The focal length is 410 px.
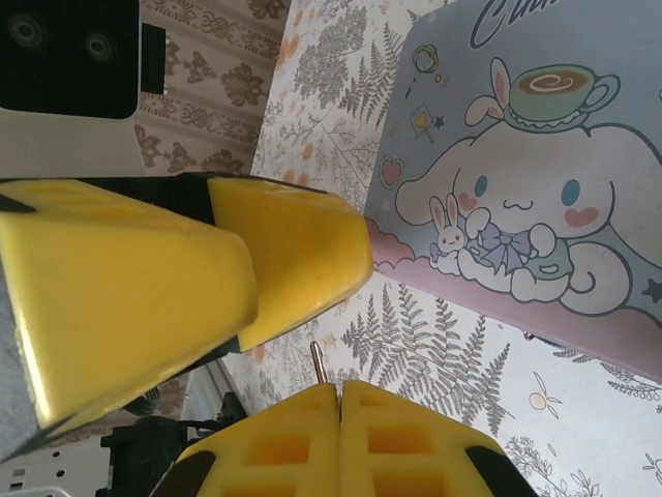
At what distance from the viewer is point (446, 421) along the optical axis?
71 millimetres

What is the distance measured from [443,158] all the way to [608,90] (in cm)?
6.5

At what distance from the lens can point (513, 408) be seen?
20.7cm

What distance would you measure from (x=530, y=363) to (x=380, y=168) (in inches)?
4.94

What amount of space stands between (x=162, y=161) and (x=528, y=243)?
61.5cm

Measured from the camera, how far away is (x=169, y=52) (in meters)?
0.599

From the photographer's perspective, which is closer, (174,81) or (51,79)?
(51,79)

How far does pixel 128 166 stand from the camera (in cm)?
13.1

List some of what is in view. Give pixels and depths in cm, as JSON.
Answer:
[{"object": "pale blue tin", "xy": [538, 155], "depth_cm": 13.5}]

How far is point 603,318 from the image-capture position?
0.366 feet

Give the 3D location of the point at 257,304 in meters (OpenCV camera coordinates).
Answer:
(-0.013, 0.010, 0.068)

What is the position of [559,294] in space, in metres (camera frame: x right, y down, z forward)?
(0.069, 0.014, 0.123)

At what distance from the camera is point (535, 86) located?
0.139 metres

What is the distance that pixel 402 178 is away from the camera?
0.192m

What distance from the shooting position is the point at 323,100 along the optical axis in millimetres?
443

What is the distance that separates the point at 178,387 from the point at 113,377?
29.80 inches

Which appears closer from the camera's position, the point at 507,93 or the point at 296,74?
the point at 507,93
